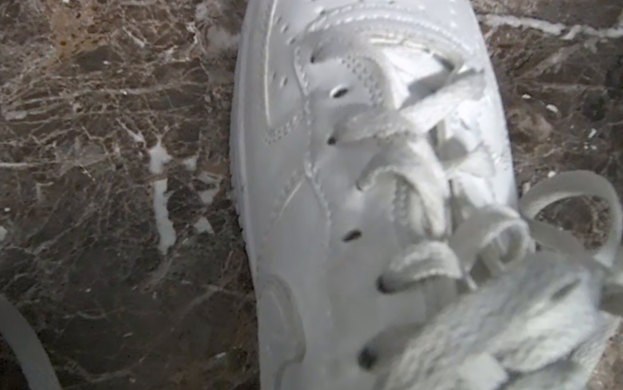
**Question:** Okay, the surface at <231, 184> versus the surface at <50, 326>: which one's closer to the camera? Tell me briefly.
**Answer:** I'd say the surface at <50, 326>.

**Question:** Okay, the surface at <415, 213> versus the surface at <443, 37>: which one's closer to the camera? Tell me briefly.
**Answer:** I'd say the surface at <415, 213>.

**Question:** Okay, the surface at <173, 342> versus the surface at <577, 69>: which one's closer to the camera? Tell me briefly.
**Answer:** I'd say the surface at <173, 342>.

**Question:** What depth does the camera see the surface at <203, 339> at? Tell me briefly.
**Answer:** Its depth is about 170 mm.

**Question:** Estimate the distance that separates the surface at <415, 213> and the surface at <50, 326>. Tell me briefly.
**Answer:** I get 132 mm.

